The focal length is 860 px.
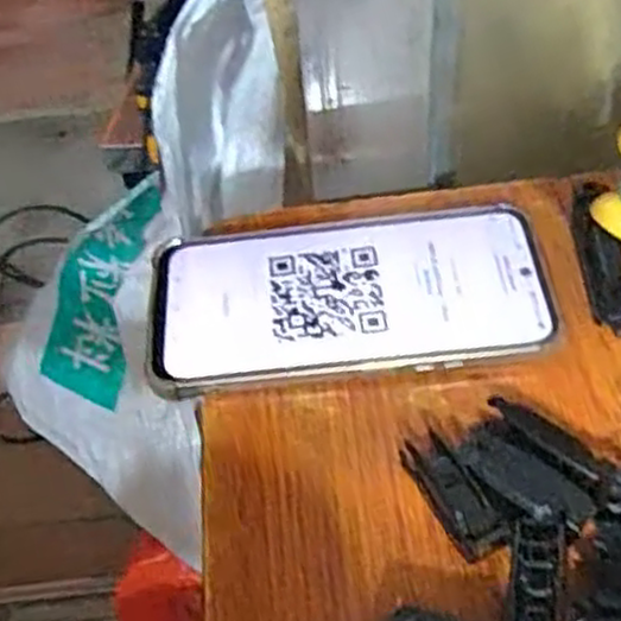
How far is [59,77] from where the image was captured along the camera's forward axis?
1529 mm

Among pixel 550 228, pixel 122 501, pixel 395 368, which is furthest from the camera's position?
pixel 122 501

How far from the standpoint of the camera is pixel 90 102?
1.438 metres

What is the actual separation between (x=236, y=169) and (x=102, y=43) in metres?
1.041

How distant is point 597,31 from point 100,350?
485mm

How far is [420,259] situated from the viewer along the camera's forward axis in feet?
1.214

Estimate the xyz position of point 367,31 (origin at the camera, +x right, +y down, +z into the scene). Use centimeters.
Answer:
(2.4, -11.9, 36.3)

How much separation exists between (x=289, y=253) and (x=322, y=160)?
0.062 metres

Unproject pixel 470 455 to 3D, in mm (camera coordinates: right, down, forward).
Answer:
(57, 52, 309)

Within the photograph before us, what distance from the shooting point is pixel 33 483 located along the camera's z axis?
100.8 cm

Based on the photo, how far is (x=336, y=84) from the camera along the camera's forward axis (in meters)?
0.385

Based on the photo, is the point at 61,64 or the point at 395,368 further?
the point at 61,64

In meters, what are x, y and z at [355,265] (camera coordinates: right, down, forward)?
(0.020, -0.020, 0.372)

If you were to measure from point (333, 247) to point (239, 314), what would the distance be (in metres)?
0.053

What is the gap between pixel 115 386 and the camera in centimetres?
73.5

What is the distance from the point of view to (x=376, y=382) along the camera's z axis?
346 millimetres

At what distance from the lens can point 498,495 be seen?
0.991 feet

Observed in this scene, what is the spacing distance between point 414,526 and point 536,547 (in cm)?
4.4

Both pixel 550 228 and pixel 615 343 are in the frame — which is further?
pixel 550 228

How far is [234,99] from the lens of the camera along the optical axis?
2.097 feet

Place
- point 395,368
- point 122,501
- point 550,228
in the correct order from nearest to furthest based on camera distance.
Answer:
point 395,368 → point 550,228 → point 122,501

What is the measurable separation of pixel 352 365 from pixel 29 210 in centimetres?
107.2
